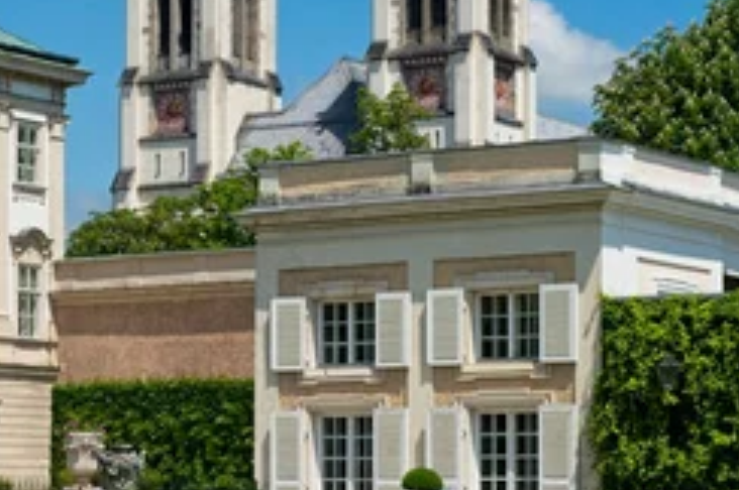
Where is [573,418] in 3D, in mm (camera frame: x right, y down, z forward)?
(3430, 2933, 41231)

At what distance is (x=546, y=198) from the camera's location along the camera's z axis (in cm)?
4141

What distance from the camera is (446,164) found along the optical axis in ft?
143

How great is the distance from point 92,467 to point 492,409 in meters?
7.06

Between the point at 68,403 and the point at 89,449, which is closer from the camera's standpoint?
the point at 89,449

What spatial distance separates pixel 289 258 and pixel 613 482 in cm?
775

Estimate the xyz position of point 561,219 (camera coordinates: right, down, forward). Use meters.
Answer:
(3.24, -0.43, 41.60)

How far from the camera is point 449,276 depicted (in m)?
42.7

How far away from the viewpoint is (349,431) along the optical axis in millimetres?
43913

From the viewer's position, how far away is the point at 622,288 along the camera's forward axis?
136 ft

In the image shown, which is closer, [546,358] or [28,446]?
[546,358]

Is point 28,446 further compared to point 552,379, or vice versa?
point 28,446

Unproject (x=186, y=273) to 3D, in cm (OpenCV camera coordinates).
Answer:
(-421, 66, 5597)

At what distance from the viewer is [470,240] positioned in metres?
42.5

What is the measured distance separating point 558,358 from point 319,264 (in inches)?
207

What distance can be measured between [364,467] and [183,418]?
10.1 meters

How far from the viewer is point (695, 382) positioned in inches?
1569

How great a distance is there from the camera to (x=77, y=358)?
194ft

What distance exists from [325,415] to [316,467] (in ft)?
3.13

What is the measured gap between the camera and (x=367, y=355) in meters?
43.9

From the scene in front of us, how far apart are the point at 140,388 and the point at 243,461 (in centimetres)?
368
